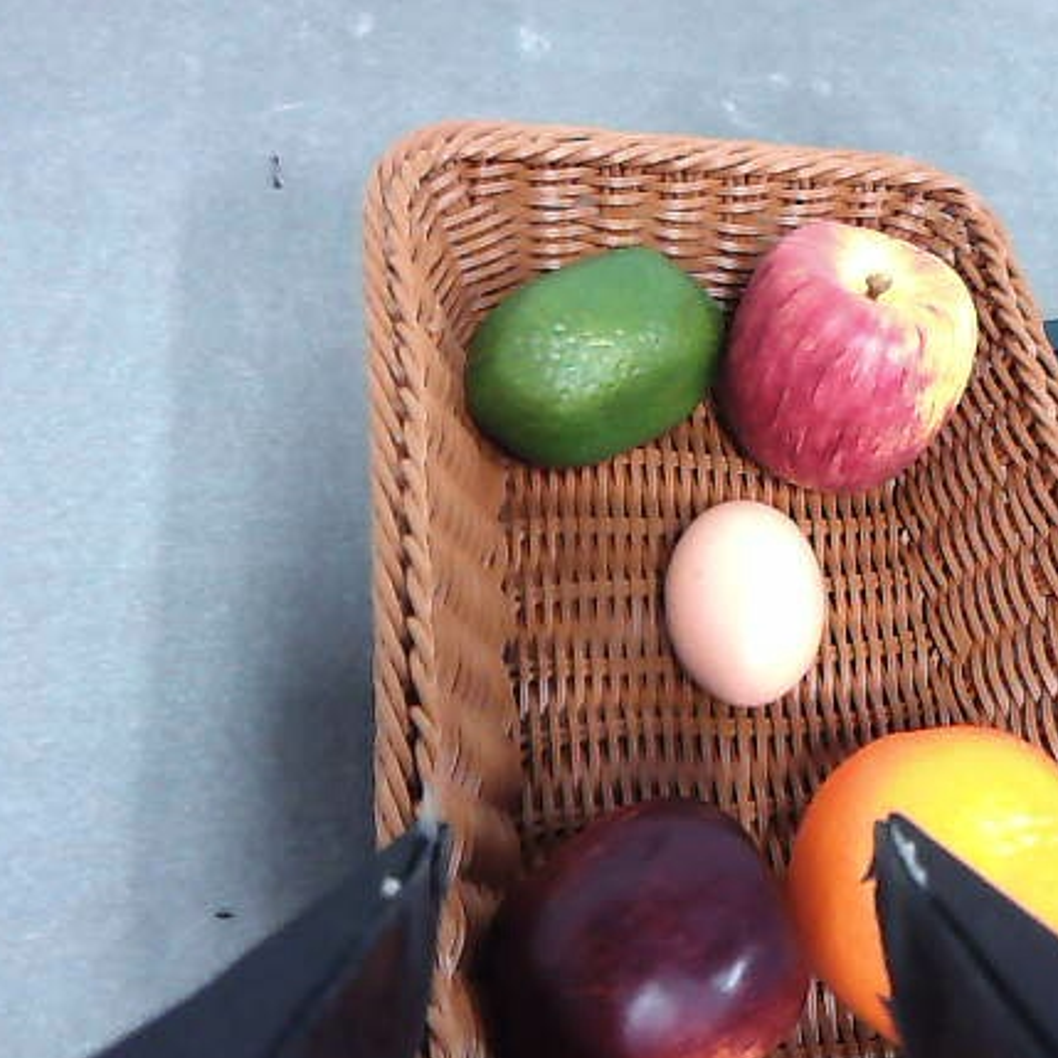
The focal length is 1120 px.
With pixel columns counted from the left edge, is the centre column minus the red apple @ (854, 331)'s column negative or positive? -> negative
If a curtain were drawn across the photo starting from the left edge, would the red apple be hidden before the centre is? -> no
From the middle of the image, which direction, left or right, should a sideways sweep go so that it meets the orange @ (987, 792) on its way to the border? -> right
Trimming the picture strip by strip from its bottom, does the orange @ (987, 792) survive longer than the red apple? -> no
